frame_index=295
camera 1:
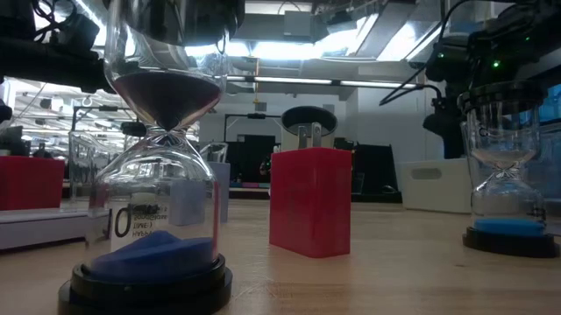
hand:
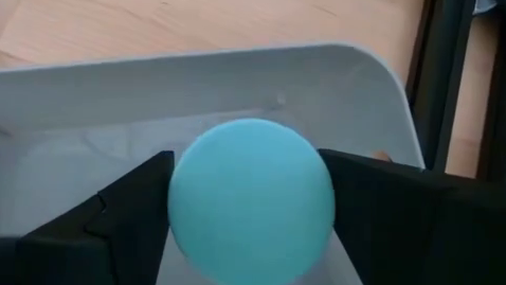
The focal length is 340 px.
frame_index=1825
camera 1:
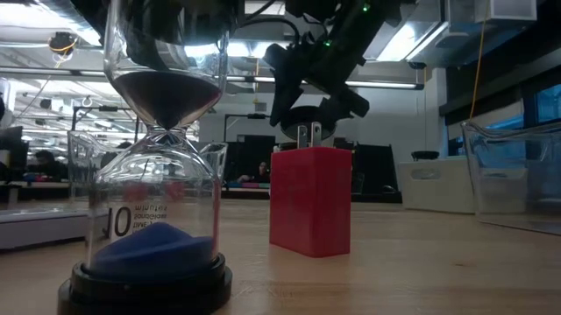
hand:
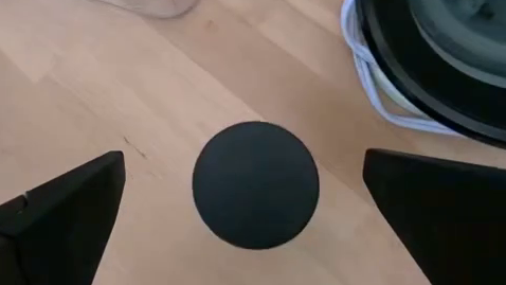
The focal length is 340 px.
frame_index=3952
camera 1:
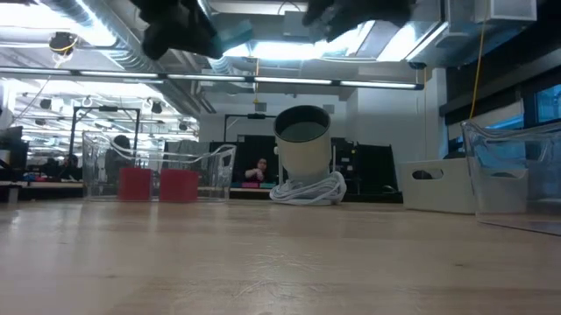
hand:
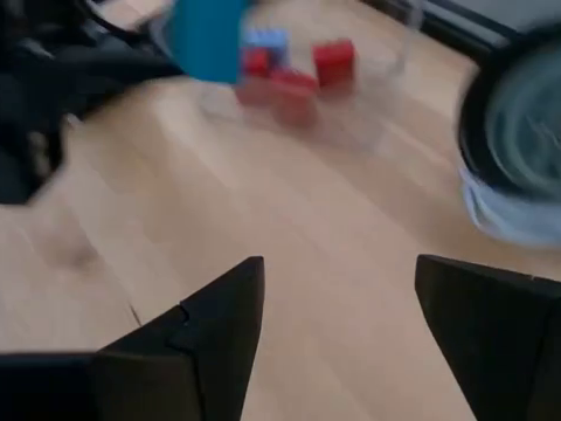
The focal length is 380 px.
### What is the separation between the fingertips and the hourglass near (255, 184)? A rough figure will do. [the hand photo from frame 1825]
2 cm

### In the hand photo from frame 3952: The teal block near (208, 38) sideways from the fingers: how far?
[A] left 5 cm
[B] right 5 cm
A

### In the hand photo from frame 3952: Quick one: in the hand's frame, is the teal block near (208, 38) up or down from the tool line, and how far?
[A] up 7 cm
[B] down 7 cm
A

